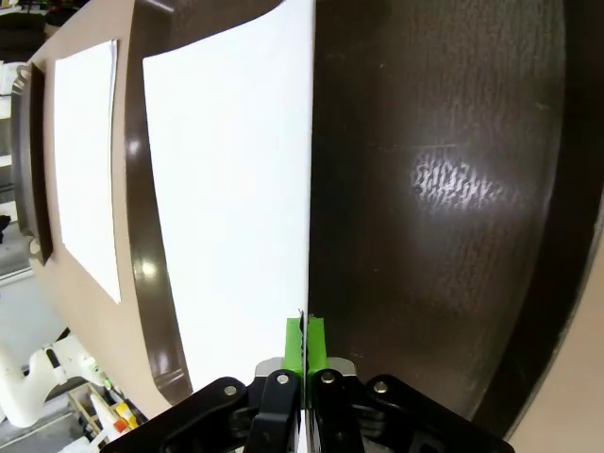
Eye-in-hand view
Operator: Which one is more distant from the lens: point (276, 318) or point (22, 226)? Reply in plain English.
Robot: Looking at point (276, 318) and point (22, 226), the one further back is point (22, 226).
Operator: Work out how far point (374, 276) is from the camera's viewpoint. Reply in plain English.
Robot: The distance from the camera to point (374, 276) comes out to 165 millimeters.
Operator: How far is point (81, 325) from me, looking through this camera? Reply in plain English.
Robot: The camera sees point (81, 325) at a depth of 527 millimeters.
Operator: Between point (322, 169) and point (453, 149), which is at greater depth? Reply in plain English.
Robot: Depth comparison of point (322, 169) and point (453, 149): the farther is point (322, 169).
